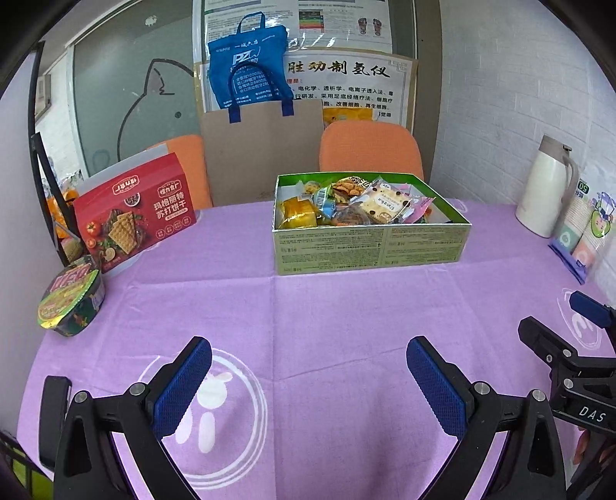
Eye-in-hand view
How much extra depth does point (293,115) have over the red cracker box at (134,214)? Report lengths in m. 0.335 m.
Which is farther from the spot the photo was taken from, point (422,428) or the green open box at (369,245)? The green open box at (369,245).
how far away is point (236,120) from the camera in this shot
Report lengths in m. 0.641 m.
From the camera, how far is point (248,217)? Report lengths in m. 0.435 m.
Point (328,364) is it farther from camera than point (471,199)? No.
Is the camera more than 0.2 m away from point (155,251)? Yes.
